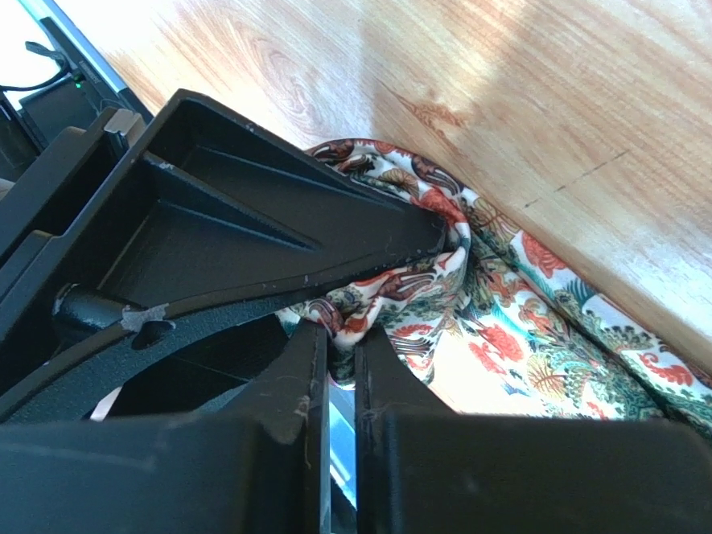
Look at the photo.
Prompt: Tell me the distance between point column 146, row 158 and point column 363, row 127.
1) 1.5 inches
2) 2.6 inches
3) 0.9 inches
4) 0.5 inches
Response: 2

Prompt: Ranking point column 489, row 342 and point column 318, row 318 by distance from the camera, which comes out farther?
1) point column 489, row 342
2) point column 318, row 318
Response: 1

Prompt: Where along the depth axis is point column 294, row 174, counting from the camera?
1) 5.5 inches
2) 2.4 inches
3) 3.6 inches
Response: 1

